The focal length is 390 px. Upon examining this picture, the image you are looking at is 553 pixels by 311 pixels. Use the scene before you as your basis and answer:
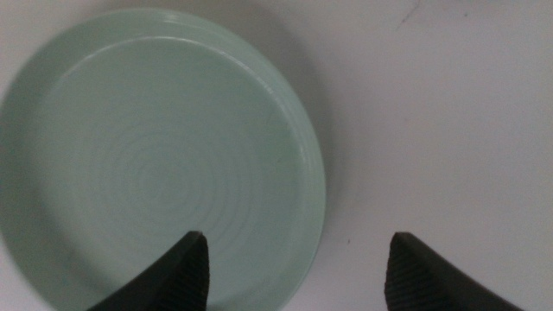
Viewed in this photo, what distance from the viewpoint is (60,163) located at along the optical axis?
8.89 inches

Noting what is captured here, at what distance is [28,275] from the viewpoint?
0.222 meters

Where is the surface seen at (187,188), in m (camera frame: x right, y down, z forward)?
(-0.047, 0.017, 0.217)

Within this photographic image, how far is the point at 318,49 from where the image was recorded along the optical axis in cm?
20.1

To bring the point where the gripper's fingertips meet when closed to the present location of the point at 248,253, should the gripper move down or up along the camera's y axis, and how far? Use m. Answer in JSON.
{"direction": "down", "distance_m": 0.022}

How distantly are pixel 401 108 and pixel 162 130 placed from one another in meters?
0.127

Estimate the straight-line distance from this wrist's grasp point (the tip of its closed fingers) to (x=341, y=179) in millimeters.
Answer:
96

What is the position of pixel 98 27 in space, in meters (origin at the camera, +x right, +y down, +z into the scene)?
(-0.091, -0.069, 0.209)

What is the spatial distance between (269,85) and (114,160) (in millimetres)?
97

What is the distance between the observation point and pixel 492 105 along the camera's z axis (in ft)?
0.638

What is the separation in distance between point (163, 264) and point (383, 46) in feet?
0.511

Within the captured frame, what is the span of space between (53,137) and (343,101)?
16.5cm

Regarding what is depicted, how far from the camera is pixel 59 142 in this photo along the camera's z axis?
0.224 meters

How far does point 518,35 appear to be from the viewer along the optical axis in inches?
7.45

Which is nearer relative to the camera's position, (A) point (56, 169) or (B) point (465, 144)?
(B) point (465, 144)

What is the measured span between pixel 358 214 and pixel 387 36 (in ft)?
0.305

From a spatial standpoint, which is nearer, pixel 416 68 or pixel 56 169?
pixel 416 68

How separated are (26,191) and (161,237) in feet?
0.272

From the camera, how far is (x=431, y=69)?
0.196 m

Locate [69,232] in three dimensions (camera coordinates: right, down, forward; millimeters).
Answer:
(-117, 44, 228)

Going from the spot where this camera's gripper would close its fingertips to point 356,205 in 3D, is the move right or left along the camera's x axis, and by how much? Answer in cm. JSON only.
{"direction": "right", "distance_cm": 3.8}

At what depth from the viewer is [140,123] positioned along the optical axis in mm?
216

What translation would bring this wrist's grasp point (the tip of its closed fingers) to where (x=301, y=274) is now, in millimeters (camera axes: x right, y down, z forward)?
(9, 28, 83)

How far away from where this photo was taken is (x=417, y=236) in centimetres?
20.8

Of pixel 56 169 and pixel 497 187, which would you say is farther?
pixel 56 169
